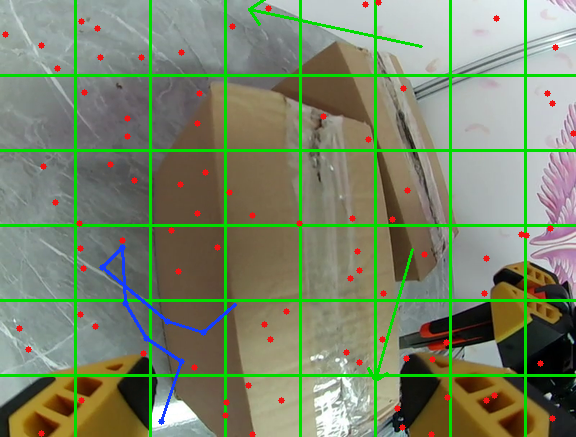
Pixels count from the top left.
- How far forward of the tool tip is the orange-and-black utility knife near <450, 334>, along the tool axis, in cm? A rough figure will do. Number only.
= 9
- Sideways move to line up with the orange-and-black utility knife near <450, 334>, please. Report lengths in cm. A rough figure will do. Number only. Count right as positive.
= 14
